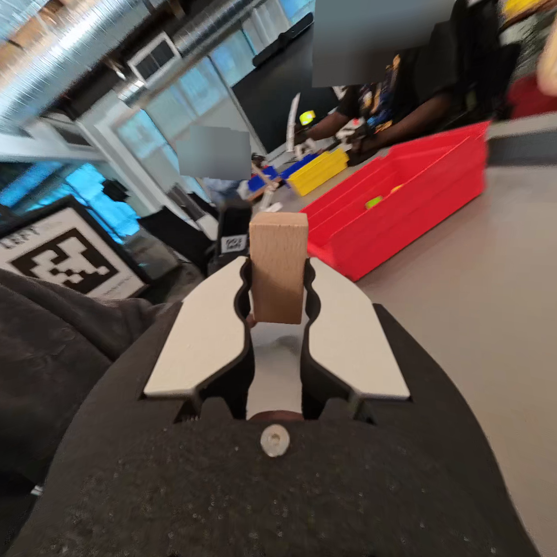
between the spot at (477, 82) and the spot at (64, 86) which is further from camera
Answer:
the spot at (64, 86)
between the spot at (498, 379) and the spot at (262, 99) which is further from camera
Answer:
the spot at (262, 99)
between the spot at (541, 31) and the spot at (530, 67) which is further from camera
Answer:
the spot at (541, 31)
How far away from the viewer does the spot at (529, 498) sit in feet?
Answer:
0.5 ft
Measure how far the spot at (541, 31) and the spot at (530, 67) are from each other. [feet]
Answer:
3.4 ft
